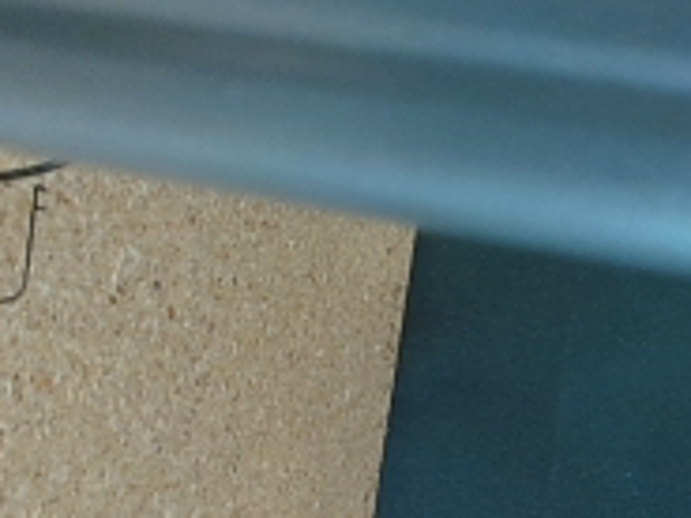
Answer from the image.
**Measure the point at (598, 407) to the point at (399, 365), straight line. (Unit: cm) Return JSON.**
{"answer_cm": 8.0}

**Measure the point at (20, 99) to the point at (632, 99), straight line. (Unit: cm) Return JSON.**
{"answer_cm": 3.6}

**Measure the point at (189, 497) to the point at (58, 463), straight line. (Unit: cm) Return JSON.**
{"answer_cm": 6.4}

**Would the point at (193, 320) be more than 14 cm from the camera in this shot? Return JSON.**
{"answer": true}

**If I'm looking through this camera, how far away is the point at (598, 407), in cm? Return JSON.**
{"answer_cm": 41.8}

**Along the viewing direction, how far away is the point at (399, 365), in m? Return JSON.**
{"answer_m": 0.451}

